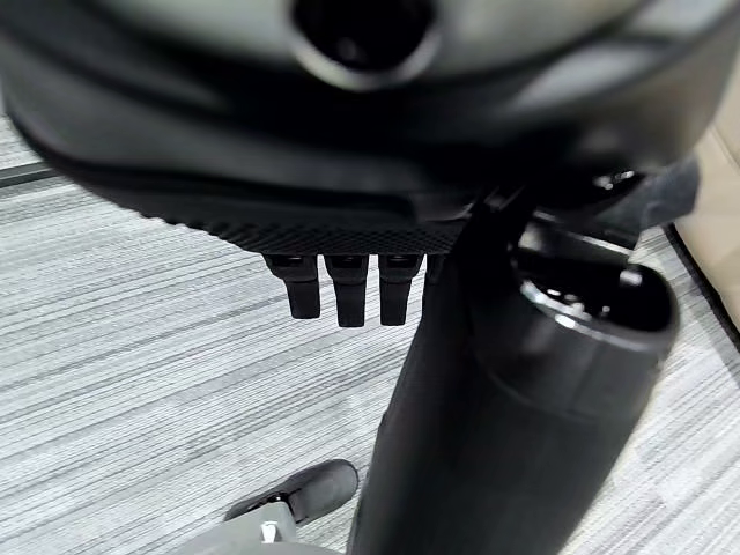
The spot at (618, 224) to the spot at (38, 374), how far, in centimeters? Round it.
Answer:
Best guess: 74 centimeters.
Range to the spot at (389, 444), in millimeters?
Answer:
About 94 millimeters.
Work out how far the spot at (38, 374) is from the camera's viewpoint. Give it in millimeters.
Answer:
Around 525 millimeters.
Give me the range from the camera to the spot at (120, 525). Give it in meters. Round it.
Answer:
Depth: 0.51 meters.
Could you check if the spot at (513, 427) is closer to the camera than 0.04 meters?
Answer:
No
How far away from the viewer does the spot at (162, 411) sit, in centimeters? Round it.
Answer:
Maybe 55 centimeters.
